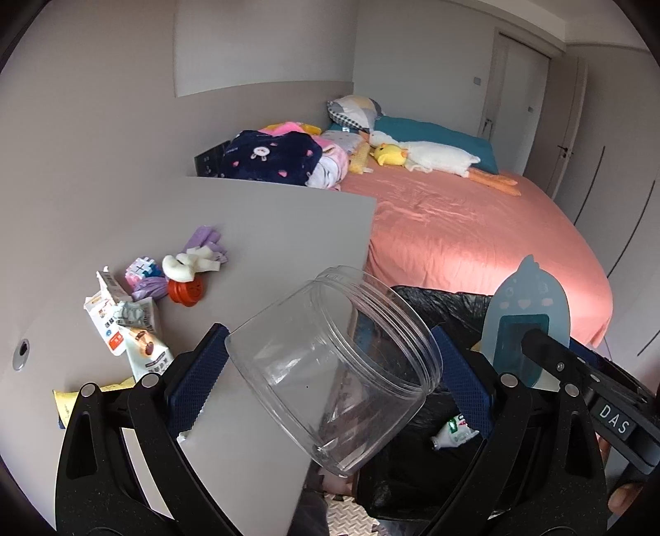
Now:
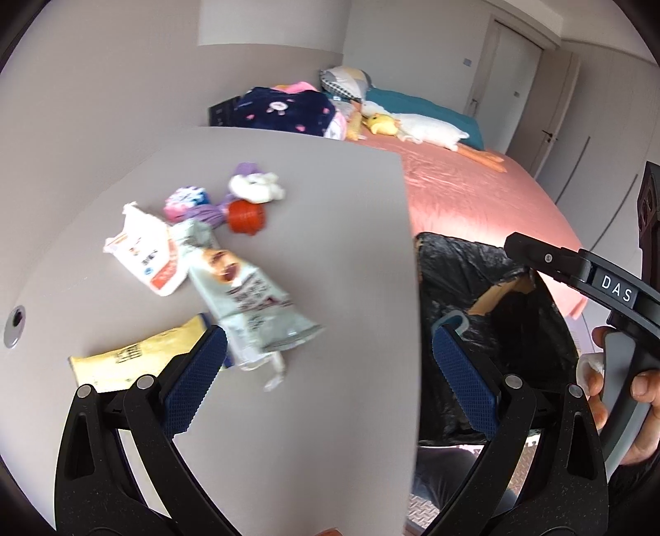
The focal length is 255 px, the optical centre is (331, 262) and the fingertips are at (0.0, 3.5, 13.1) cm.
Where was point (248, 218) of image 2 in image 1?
[179, 293]
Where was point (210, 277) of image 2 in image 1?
[137, 350]
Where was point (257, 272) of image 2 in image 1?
[166, 351]
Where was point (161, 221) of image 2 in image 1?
[114, 293]
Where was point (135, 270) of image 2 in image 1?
[101, 330]
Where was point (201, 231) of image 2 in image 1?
[134, 310]
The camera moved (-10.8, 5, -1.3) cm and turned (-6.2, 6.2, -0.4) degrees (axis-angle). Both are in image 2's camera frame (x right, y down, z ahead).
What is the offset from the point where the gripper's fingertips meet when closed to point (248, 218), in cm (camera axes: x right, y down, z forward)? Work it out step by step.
In image 1: (179, 293)
Lens distortion: too large to triangulate
Depth by eye ≈ 24.0 cm
Right of the camera ≈ -8.1 cm
Down from the camera ≈ -4.4 cm
From the fingertips = (right, down, depth) − fingertips = (-8.1, -4.4, 24.0) − (0.0, 3.5, 13.1) = (-8.1, -7.9, 10.9) cm
Between the fingers? no
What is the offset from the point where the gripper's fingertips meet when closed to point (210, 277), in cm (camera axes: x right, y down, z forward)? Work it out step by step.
In image 1: (137, 350)
Lens distortion: too large to triangulate
Depth by eye ≈ 17.5 cm
Right of the camera ≈ -9.0 cm
Down from the camera ≈ 1.1 cm
From the fingertips = (right, down, depth) − fingertips = (-9.0, 1.1, 17.5) − (0.0, 3.5, 13.1) = (-9.0, -2.4, 4.4) cm
Between the fingers? no
